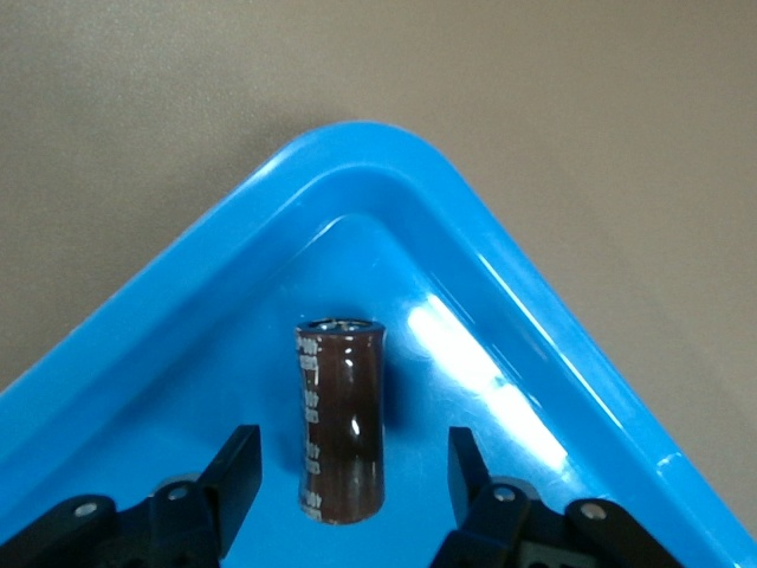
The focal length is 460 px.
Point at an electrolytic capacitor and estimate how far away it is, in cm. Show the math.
Location: (342, 426)
Endpoints: (304, 421), (382, 421)
Apparent size = 382 - 304 = 78 px
Physical size ≈ 2.4 cm
Distance = focal length × physical size / apparent size = 460 × 2.4 / 78 = 14.2 cm
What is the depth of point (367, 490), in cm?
14.2
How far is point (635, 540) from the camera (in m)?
0.094
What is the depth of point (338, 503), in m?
0.139
